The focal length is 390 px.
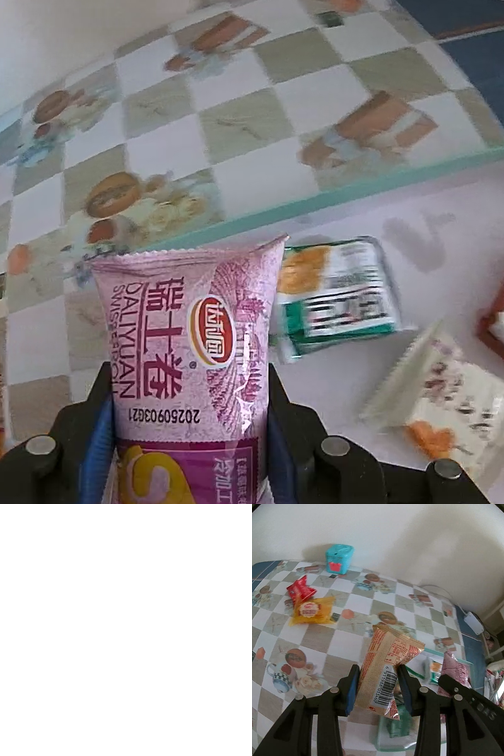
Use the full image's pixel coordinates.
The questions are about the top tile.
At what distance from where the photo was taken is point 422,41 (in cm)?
28.3

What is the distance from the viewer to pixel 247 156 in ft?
0.906

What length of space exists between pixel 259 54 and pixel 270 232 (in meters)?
0.185

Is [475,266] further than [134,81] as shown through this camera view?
No

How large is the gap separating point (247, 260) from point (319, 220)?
134mm

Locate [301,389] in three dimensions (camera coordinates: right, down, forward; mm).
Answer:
(29, 76, 206)

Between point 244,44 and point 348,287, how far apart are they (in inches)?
10.05

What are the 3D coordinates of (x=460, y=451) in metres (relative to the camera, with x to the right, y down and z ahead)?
(0.109, 0.096, 0.155)

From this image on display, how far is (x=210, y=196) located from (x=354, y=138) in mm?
112

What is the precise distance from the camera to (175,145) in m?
0.297

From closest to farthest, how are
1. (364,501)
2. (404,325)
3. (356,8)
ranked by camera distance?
(364,501) < (404,325) < (356,8)

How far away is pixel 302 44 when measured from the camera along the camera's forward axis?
0.311 meters

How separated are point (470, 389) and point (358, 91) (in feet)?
0.722

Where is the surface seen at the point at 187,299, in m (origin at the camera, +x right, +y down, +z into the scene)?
(-0.017, 0.013, 0.102)

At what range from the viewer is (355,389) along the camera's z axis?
0.199 meters

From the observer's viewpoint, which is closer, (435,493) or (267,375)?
(435,493)

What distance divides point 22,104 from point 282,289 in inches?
15.78

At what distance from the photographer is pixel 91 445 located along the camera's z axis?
75 mm

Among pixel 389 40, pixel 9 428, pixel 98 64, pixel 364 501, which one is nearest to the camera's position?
pixel 364 501

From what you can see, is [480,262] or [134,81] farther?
[134,81]

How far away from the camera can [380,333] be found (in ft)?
0.611

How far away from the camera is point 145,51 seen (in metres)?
0.358

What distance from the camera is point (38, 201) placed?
31.6 centimetres
